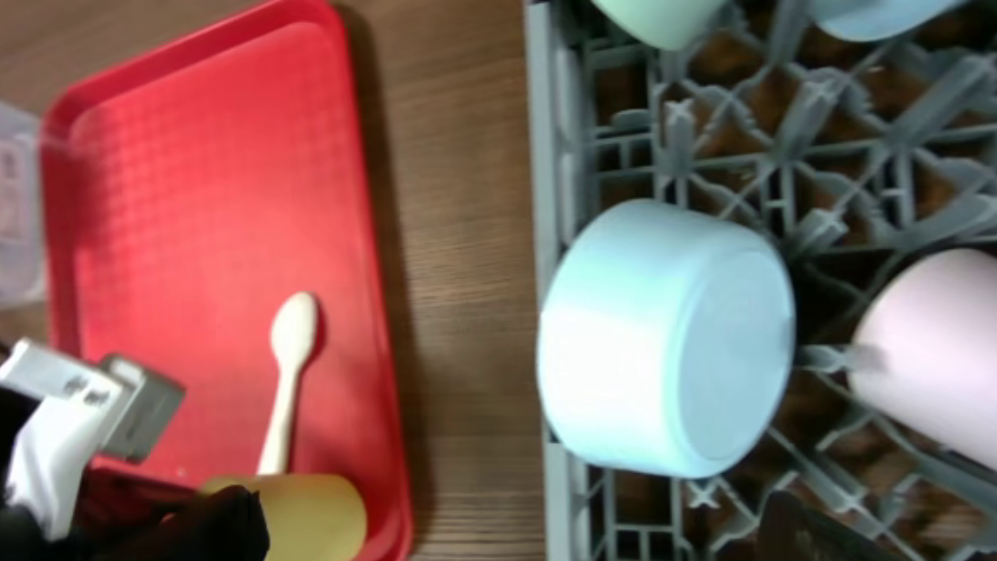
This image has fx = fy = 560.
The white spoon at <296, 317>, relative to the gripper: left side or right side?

left

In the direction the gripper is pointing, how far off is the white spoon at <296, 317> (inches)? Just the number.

10.6

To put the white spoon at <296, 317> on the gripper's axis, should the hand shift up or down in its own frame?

down

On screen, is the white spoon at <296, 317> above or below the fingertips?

above

